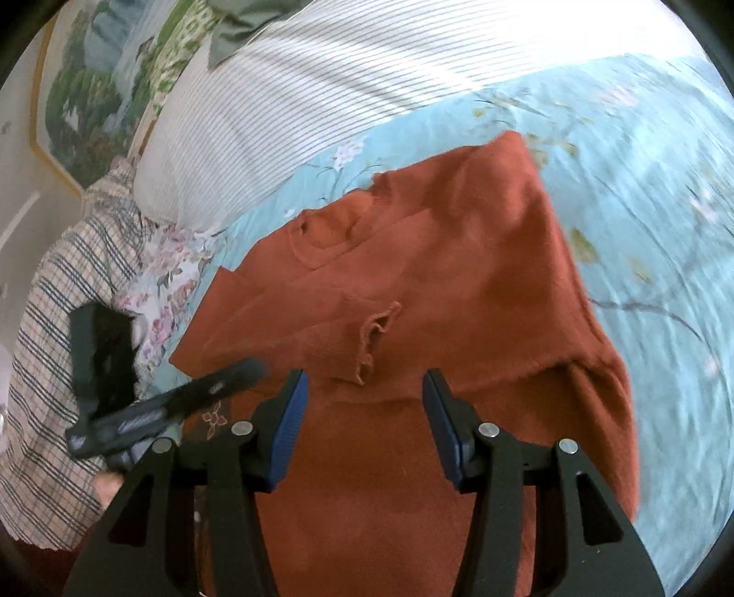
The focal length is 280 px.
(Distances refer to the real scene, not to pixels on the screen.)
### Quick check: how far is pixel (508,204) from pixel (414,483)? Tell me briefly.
Between pixel (508,204) and pixel (414,483), the distance is 7.5 inches.

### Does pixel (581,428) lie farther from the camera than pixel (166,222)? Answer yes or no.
No

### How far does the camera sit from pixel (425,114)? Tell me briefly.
From the lens, pixel (425,114) is about 13.3 inches away.

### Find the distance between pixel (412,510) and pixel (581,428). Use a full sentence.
The direct distance between pixel (412,510) and pixel (581,428) works out to 3.6 inches.

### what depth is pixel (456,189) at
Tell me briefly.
Along the camera's viewing axis, pixel (456,189) is 8.5 inches out.

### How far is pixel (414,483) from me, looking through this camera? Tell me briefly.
The z-distance from the camera to pixel (414,483) is 5.0 inches.

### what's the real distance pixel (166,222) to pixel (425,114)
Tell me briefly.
The 3D distance between pixel (166,222) and pixel (425,114) comes to 29.3 inches.

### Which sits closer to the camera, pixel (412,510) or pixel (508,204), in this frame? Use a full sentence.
From the camera's viewpoint, the closer of pixel (412,510) and pixel (508,204) is pixel (412,510).

